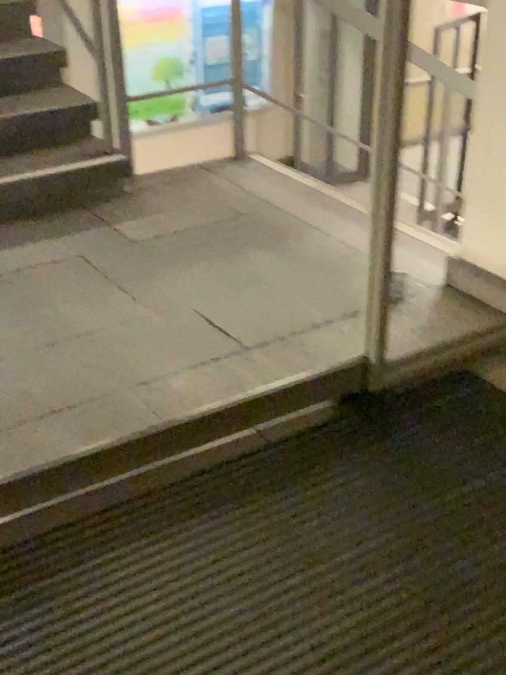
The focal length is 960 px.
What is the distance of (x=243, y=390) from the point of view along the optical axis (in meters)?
2.68

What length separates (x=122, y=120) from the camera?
4.10 metres

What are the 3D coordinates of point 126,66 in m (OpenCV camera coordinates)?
(-0.52, -1.12, 3.99)

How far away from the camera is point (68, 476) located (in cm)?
233

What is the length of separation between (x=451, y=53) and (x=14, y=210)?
6.00ft

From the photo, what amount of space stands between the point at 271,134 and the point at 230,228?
0.84m

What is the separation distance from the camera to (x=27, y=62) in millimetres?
4210

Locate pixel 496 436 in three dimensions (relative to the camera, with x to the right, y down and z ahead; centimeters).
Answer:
(64, 26, 249)

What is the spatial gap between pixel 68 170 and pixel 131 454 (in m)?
1.98

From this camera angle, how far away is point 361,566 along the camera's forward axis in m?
2.06

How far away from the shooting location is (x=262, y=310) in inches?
123

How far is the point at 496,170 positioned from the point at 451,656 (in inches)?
64.8

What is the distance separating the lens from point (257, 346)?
291cm

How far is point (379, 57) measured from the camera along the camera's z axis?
2262 mm

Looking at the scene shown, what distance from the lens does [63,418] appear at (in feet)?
8.65

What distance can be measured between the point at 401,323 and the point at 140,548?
118 centimetres

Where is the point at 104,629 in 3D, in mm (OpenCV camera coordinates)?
(-299, 588, 1908)

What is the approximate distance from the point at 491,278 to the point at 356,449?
969 millimetres
